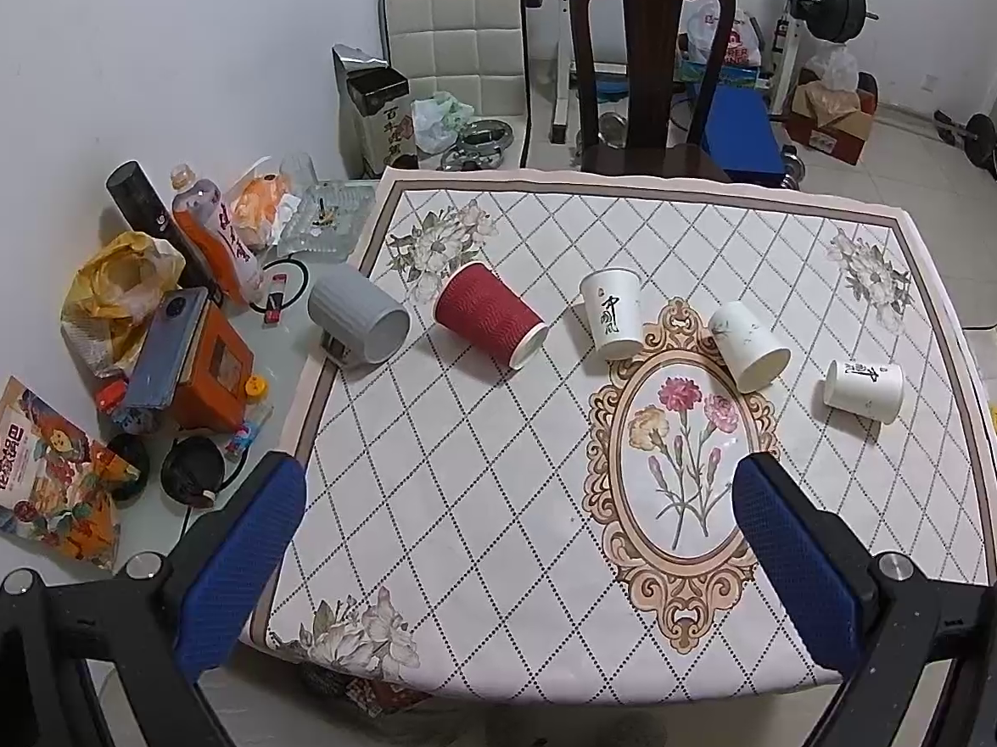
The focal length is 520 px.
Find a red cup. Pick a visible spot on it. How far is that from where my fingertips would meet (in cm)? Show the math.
Where the fingertips would meet: at (513, 437), depth: about 13.1 cm
Red cup: at (476, 303), depth: about 56.1 cm
Forward = object depth - fingertip depth = 56.1 - 13.1 = 43.0 cm
Right of the fingertips: about -4.1 cm
Down from the fingertips: about -3.3 cm
Straight-line distance = sqrt(forward^2 + right^2 + down^2) = sqrt(43.0^2 + (-4.1)^2 + (-3.3)^2) = 43.3 cm
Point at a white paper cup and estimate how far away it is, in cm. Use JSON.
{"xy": [858, 387], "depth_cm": 48.7}
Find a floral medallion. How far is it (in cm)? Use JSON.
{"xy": [674, 426], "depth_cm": 53.7}
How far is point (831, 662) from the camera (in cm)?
6.3
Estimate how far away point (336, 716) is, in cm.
54.4
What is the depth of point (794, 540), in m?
0.085
